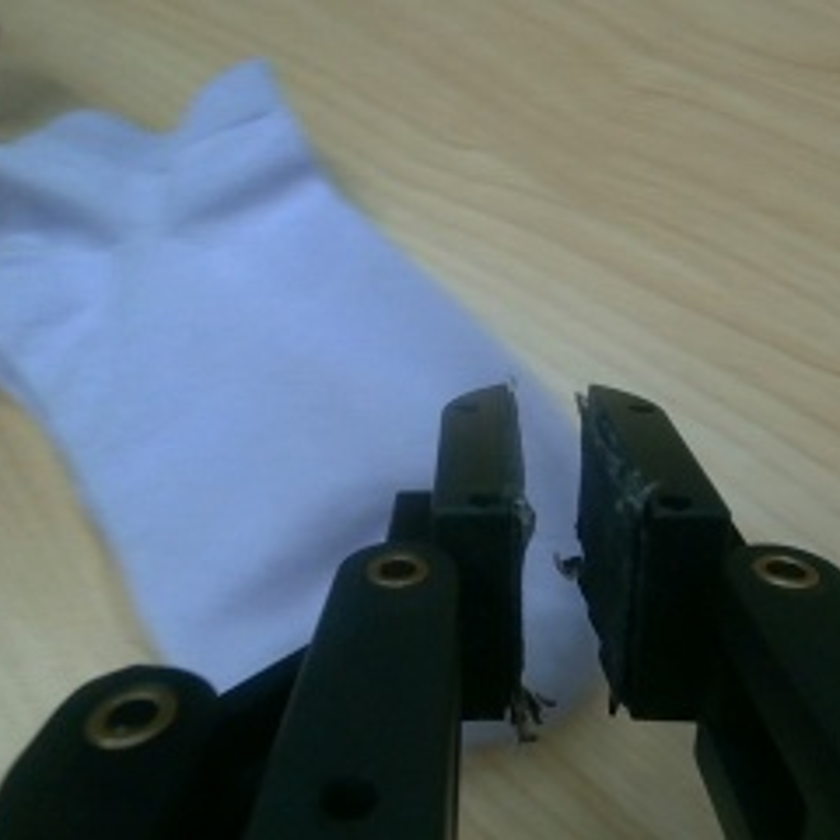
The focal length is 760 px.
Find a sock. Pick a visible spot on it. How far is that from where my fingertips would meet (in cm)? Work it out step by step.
Where the fingertips would meet: pixel (530, 478), depth: about 11.2 cm
Sock: pixel (232, 355), depth: about 16.8 cm
Ahead = object depth - fingertip depth = 16.8 - 11.2 = 5.6 cm
Right of the fingertips: about -6.1 cm
Down from the fingertips: about -2.3 cm
Straight-line distance = sqrt(ahead^2 + right^2 + down^2) = sqrt(5.6^2 + (-6.1)^2 + (-2.3)^2) = 8.6 cm
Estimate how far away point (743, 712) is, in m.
0.067
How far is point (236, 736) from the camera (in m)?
0.058
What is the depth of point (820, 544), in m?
0.143
